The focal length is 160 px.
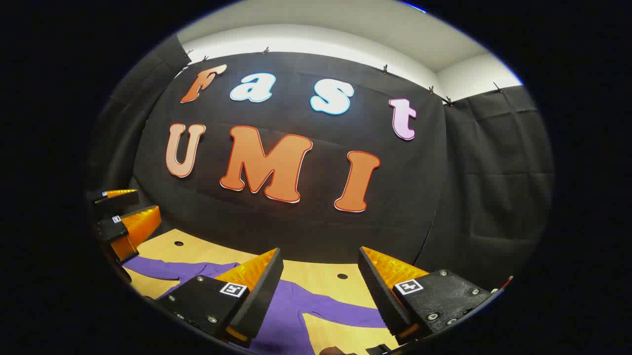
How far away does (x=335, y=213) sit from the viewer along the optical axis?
2.299 ft

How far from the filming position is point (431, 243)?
0.680 meters

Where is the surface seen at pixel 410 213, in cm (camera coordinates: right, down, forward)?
(50.6, 19.2, 73.9)

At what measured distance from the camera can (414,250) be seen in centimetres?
76.5

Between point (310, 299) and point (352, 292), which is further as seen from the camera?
point (352, 292)

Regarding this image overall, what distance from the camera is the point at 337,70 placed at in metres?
0.610

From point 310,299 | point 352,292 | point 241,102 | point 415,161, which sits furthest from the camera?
point 415,161

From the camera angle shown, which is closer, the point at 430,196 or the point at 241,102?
the point at 241,102

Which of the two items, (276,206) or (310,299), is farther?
(276,206)

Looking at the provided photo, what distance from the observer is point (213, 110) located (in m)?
0.548

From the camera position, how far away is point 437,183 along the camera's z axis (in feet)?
2.385

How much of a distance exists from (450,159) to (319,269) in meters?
1.025

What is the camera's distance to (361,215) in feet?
2.353

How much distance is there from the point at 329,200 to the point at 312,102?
0.490m

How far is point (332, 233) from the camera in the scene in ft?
2.387

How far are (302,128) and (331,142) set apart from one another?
0.133 meters

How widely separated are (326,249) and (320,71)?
3.346 feet

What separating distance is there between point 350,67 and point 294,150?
0.606 meters

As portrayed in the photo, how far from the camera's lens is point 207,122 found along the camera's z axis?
0.550 meters

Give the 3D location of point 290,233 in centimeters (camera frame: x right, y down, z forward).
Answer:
(-12.5, 27.4, 70.4)

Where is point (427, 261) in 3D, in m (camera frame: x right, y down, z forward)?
(0.654, 0.532, 0.656)

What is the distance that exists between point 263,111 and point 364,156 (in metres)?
0.485

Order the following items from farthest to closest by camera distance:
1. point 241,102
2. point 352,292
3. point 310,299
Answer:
point 241,102 > point 352,292 > point 310,299
